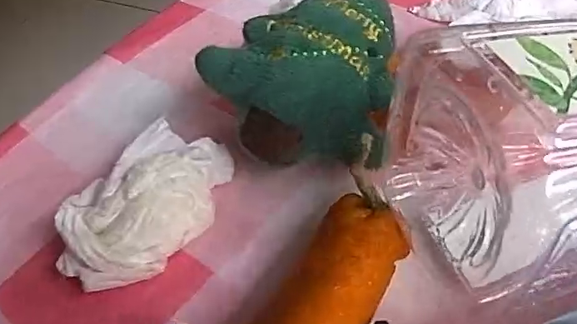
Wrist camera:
> From the camera's viewpoint, would 'go left of the crumpled white tissue' be a good hint for finding the green knitted toy? Return JSON.
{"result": "no"}
> If you cut the photo in half but wanted to keep the crumpled white tissue, which half would you throw away, left or right? Return JSON.
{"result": "right"}
